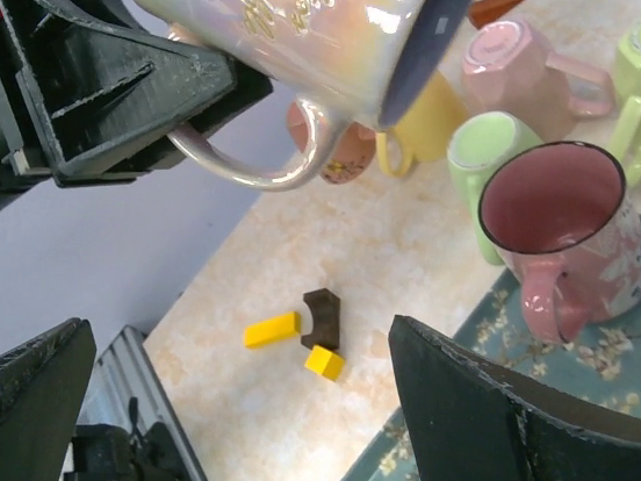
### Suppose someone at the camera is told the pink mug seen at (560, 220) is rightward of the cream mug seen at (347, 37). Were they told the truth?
yes

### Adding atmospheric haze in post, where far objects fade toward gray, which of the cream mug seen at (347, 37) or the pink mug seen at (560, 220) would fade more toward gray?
the pink mug

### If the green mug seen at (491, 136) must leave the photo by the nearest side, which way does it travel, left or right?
right

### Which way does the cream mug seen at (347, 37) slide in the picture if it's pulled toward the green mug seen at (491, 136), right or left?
right

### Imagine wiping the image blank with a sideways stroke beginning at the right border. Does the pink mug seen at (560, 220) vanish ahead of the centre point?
yes

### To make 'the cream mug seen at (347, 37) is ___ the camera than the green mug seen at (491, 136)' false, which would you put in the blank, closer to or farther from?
farther from

